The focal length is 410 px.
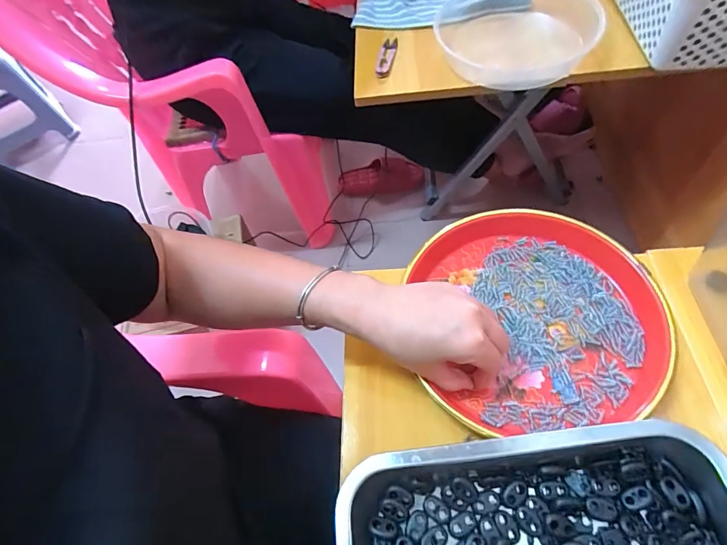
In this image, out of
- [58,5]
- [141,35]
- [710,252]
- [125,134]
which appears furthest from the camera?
[125,134]

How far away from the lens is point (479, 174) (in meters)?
1.119

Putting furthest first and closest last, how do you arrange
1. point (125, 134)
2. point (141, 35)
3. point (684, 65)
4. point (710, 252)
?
point (125, 134)
point (141, 35)
point (684, 65)
point (710, 252)

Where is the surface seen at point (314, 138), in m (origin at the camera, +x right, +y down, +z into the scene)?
(-0.107, -0.292, 0.892)

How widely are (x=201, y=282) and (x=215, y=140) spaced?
27.54 inches

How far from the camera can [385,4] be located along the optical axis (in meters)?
0.785

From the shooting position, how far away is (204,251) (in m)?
0.351

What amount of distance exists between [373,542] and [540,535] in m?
0.119

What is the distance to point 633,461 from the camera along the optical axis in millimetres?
298

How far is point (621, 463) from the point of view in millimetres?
298

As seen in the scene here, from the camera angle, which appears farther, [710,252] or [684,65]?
[684,65]

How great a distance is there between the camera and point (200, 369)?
0.412 metres

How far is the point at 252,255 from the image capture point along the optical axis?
0.352m

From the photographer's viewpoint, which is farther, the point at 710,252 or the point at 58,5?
the point at 58,5

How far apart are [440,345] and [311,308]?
101mm

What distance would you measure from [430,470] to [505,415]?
79 mm

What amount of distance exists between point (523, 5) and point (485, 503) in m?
0.786

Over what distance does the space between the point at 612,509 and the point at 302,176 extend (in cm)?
82.0

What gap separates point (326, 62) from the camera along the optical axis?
907 millimetres

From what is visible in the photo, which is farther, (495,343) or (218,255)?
(218,255)

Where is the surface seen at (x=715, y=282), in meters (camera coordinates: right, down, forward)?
(0.333, 0.009, 0.387)

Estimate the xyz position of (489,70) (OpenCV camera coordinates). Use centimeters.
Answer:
(19.5, -31.3, 63.4)

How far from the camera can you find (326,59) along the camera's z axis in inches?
35.81
